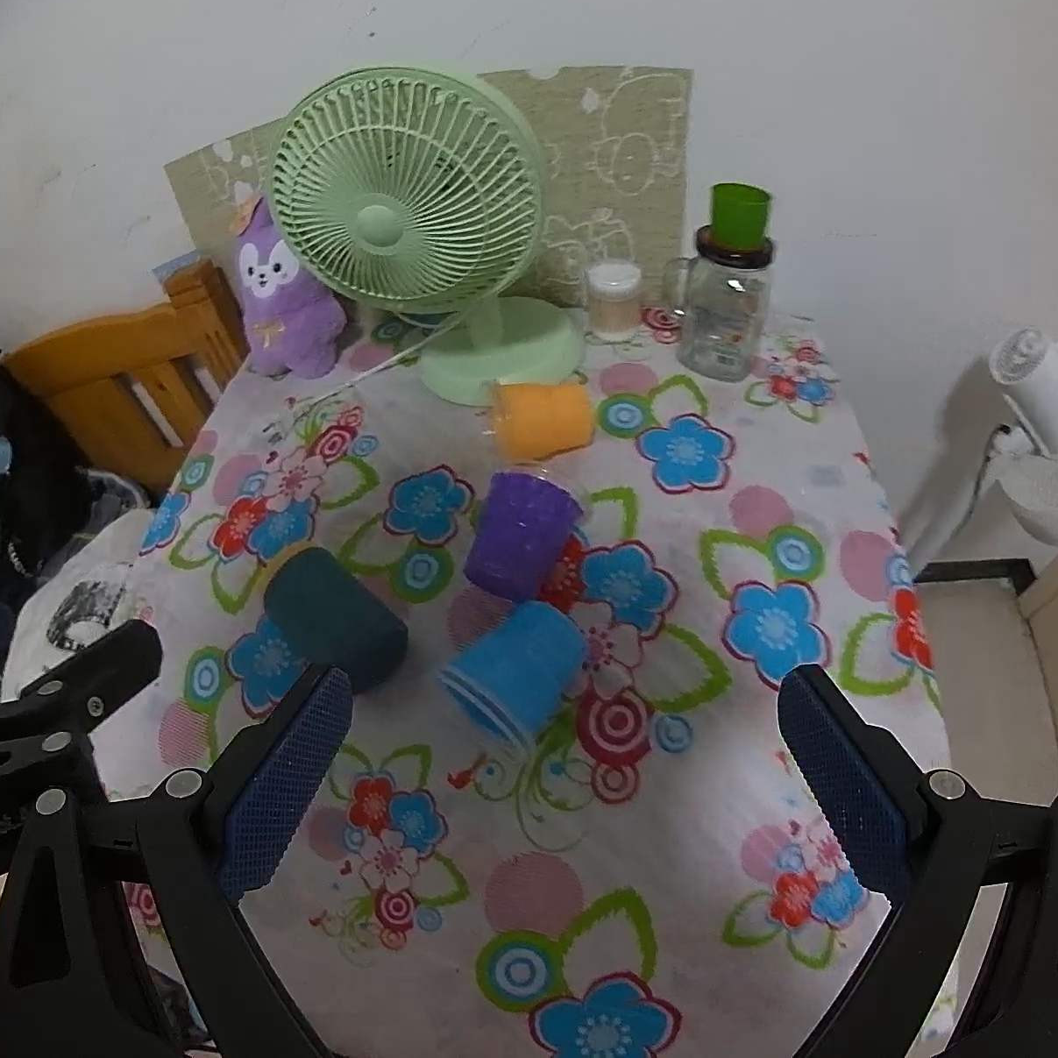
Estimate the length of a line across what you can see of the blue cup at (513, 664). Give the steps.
Actual span ≈ 5.9 cm
Endpoints: (477, 640), (561, 697)
Span in the image = √((561 - 477)² + (697 - 640)²) = 102 px
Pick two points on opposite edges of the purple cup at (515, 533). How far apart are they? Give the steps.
Actual span ≈ 5.9 cm
Endpoints: (480, 516), (559, 556)
Span in the image = √((559 - 480)² + (556 - 516)²) = 89 px
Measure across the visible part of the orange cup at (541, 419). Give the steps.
Actual span ≈ 5.9 cm
Endpoints: (541, 384), (542, 458)
Span in the image = √((542 - 541)² + (458 - 384)²) = 74 px
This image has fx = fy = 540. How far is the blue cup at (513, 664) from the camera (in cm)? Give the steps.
Distance from the camera = focal length × actual span / span in the image = 540 × 5.9 / 102 = 31.2 cm
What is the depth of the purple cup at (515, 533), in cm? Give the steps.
Distance from the camera = focal length × actual span / span in the image = 540 × 5.9 / 89 = 35.8 cm
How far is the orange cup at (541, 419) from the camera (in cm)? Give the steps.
Distance from the camera = focal length × actual span / span in the image = 540 × 5.9 / 74 = 43.1 cm
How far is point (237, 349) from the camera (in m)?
0.601
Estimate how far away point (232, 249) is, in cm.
52.4
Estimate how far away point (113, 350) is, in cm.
57.7
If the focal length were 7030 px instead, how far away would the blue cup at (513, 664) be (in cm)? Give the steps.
Distance from the camera = focal length × actual span / span in the image = 7030 × 5.9 / 102 = 406.6 cm
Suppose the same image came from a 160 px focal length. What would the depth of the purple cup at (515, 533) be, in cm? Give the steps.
Distance from the camera = focal length × actual span / span in the image = 160 × 5.9 / 89 = 10.6 cm
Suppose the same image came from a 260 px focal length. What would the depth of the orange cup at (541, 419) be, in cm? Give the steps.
Distance from the camera = focal length × actual span / span in the image = 260 × 5.9 / 74 = 20.7 cm
